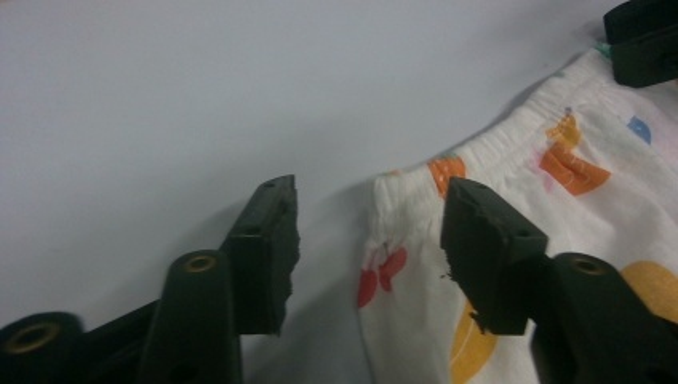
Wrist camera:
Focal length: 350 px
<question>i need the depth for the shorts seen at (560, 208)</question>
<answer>Approximately 0.127 m.</answer>
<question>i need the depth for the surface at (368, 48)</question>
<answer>Approximately 0.167 m.</answer>
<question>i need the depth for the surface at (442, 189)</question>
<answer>Approximately 0.110 m.</answer>
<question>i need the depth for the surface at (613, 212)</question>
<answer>Approximately 0.127 m.</answer>
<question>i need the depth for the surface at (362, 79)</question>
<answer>Approximately 0.157 m.</answer>
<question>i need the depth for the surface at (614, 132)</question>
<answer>Approximately 0.143 m.</answer>
